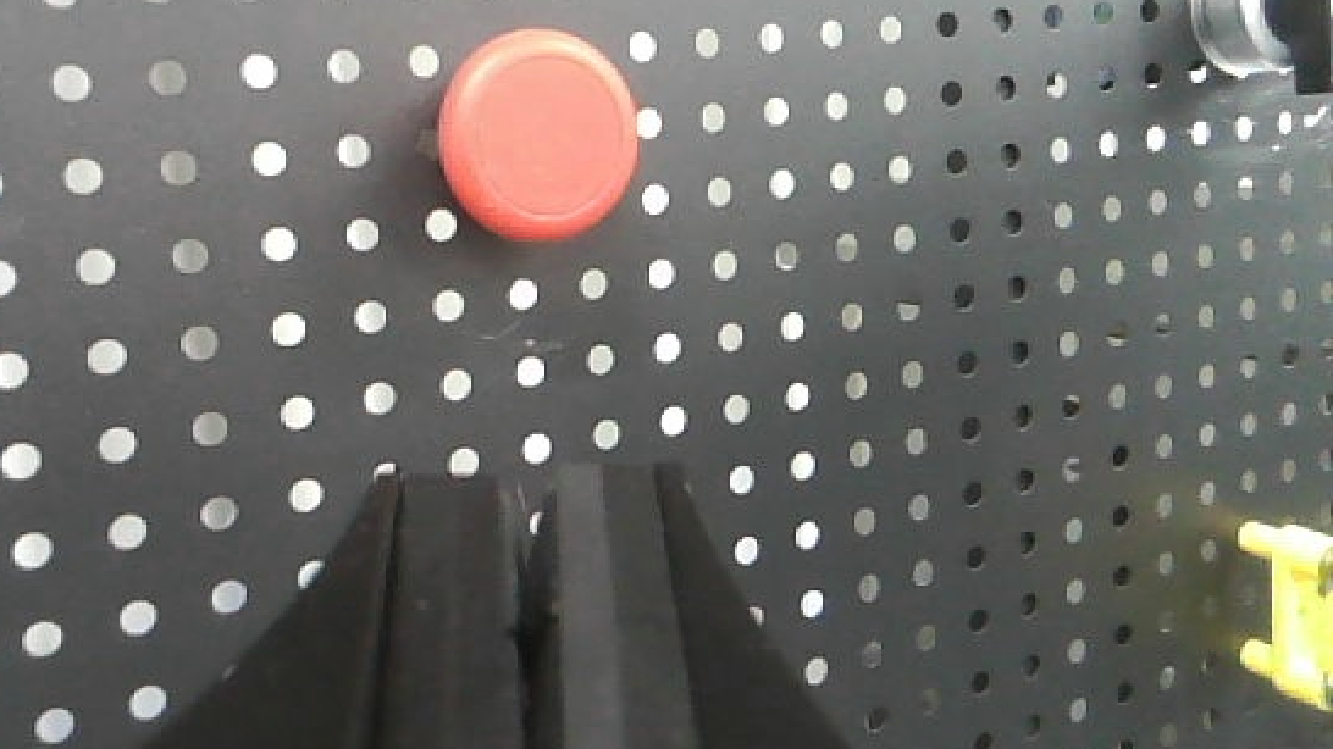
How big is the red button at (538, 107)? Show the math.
Actual size: about 4.0 cm
Edge pixels: (538, 28), (538, 240)
Apparent size = 240 - 28 = 212 px
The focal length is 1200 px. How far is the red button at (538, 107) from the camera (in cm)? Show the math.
Depth = focal length * actual size / apparent size = 1200 * 4.0 / 212 = 22.6 cm
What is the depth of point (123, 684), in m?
0.222
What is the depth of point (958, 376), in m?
0.295
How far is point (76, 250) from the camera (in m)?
0.215
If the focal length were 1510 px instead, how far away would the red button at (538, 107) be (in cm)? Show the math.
Depth = focal length * actual size / apparent size = 1510 * 4.0 / 212 = 28.5 cm
